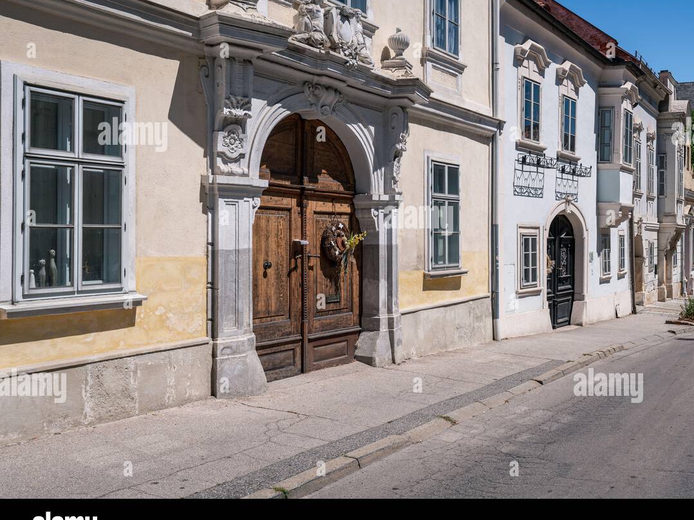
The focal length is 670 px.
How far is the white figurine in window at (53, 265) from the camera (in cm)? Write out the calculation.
Edge pixels: (52, 249), (54, 286)
True size: about 35.5 cm
Apparent size = sqrt((54 - 52)^2 + (286 - 249)^2) = 37 px
Distance = focal length * true size / apparent size = 670 * 35.5 / 37 = 642.8 cm
